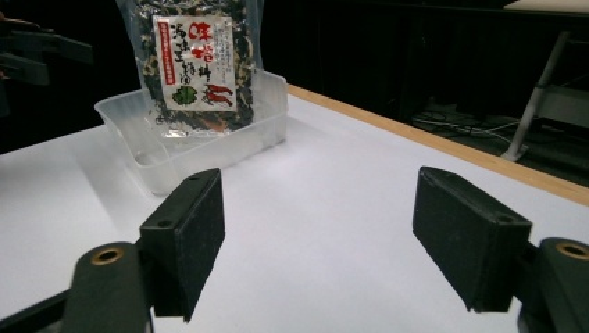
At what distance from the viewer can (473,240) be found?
0.237 feet

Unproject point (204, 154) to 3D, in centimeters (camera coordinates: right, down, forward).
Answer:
(-11.0, -1.4, 37.4)

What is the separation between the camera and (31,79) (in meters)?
0.319

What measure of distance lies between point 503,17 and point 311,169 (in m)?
0.885

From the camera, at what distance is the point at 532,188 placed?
13.94 inches

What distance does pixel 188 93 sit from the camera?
418mm

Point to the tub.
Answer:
(160,163)

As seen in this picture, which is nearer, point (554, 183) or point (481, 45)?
point (554, 183)

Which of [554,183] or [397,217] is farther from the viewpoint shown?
[554,183]

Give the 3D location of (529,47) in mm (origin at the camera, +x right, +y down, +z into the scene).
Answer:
(1311, -659, 1664)

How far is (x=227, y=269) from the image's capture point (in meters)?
0.279

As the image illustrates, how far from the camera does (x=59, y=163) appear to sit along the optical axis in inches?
17.65

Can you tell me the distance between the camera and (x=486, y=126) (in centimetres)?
185.9

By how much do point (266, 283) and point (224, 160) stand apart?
190mm

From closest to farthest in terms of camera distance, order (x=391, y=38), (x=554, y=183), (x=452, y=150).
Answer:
(x=554, y=183) → (x=452, y=150) → (x=391, y=38)

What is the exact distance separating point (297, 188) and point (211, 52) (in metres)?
0.212

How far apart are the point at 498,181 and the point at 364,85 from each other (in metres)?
1.462

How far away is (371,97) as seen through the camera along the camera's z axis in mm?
1748
